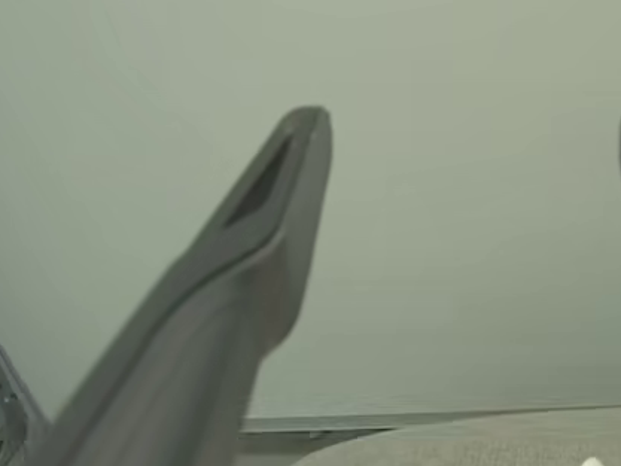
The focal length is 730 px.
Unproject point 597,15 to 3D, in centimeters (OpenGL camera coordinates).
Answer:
(20.4, 15.3, -48.0)

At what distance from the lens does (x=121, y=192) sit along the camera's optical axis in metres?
0.718

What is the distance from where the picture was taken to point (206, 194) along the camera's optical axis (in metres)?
0.686

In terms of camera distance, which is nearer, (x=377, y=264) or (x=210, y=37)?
(x=210, y=37)

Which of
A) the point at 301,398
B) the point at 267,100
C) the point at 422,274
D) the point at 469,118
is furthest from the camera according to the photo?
the point at 301,398

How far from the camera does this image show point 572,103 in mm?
524

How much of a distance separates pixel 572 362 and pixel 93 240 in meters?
0.470

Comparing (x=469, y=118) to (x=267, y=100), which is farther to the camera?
(x=267, y=100)

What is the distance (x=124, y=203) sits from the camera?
0.724 meters

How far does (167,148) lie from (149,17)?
4.79 inches

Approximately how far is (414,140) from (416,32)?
95mm

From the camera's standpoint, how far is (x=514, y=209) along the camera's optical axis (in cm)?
59.5

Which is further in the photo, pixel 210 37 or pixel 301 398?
pixel 301 398

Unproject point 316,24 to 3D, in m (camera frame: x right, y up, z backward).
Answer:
(0.004, 0.160, -0.556)

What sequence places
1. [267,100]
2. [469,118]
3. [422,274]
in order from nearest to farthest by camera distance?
[469,118] < [267,100] < [422,274]

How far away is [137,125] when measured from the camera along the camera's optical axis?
0.668 m

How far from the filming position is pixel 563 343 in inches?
25.89

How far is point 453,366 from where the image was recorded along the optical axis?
2.342ft

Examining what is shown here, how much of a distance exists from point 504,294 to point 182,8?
36.6 cm

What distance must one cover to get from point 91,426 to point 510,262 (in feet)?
1.935

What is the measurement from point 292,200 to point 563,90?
483 millimetres

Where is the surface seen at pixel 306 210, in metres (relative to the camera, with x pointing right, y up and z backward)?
(0.000, 0.003, -0.094)

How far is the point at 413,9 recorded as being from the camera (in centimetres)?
52.3
